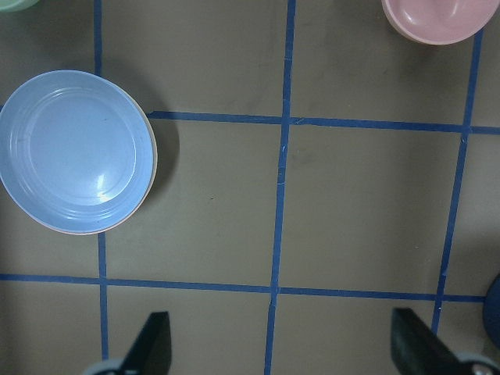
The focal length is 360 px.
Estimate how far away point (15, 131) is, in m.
0.46
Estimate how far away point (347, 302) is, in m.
0.52
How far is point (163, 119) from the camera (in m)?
0.48
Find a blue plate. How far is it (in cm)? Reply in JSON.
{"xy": [79, 146], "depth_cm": 48.0}
